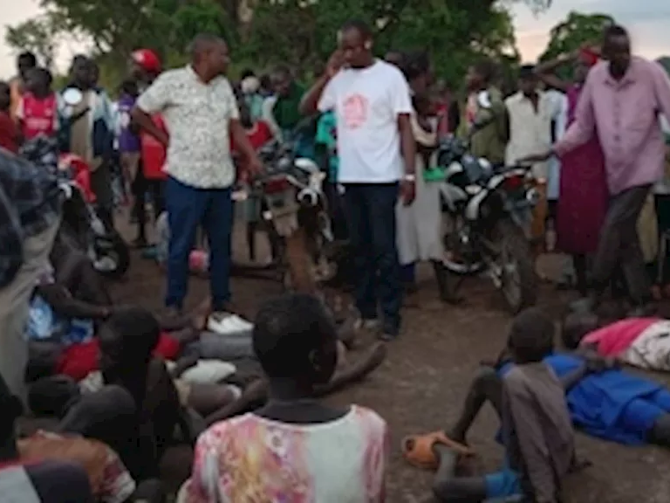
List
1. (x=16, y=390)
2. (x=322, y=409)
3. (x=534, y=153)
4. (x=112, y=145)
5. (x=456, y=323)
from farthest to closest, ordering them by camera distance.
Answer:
(x=112, y=145) → (x=534, y=153) → (x=456, y=323) → (x=16, y=390) → (x=322, y=409)

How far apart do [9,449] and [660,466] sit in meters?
2.88

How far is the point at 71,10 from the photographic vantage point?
24.7 meters

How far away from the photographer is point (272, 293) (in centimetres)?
853

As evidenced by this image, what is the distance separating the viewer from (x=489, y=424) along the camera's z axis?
5.45 metres

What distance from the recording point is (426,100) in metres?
7.85

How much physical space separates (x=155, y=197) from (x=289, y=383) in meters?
8.21

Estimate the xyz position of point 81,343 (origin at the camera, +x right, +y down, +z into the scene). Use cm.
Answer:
(-120, 44, 601)

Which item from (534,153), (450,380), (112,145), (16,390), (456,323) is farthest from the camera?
(112,145)

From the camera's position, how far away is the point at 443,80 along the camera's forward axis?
1651 centimetres

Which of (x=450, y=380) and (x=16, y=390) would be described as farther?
(x=450, y=380)

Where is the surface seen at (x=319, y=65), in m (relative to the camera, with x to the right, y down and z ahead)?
(-0.23, -2.78, 18.94)

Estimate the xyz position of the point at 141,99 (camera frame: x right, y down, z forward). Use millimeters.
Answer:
(-1070, -839, 7025)

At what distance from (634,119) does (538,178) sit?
1490 millimetres

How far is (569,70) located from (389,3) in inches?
269

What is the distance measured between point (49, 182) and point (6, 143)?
3.82 meters

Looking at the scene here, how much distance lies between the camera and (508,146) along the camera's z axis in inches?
379

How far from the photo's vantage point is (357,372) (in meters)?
6.01

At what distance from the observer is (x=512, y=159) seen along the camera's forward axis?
31.2 ft

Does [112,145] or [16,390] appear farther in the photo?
[112,145]

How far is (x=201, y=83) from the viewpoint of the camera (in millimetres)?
6999

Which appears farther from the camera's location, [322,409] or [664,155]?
[664,155]

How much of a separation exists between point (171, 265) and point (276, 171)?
1.04 metres
